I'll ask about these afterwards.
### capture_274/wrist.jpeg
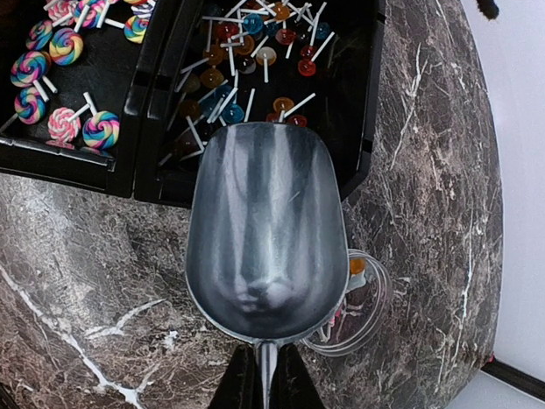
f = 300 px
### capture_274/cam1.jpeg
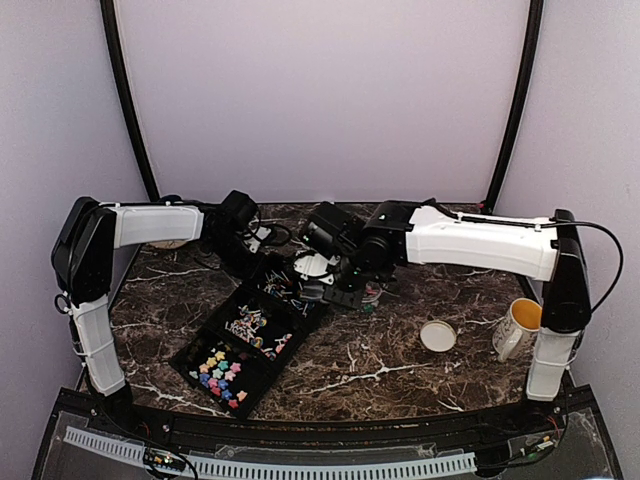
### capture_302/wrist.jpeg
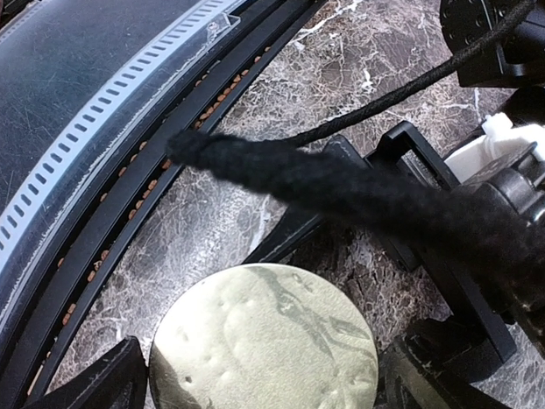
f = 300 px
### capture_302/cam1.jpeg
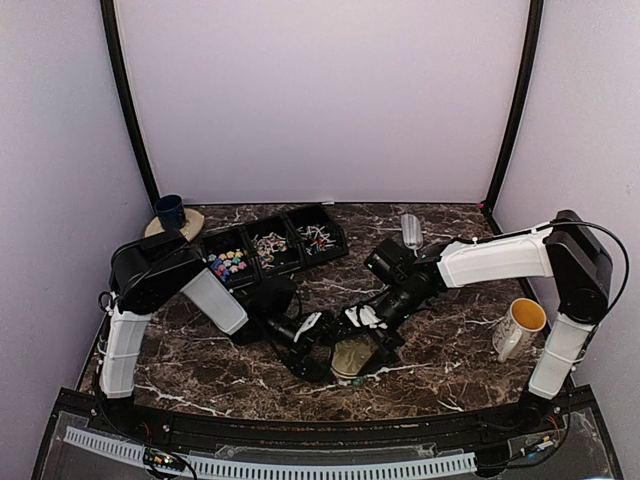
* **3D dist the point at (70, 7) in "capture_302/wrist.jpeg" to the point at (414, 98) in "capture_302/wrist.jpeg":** 0.481 metres.
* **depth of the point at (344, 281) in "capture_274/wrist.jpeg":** 0.101 metres.
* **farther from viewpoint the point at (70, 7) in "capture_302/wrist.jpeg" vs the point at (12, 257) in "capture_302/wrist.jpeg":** The point at (70, 7) in "capture_302/wrist.jpeg".
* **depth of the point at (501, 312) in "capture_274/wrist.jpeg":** 0.477 metres.
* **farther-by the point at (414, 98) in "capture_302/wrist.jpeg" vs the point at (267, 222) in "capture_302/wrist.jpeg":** 0.045 metres.
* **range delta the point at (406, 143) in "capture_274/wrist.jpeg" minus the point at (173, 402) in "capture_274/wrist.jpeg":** 0.079 metres.
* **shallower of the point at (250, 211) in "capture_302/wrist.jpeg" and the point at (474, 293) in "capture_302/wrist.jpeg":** The point at (474, 293) in "capture_302/wrist.jpeg".
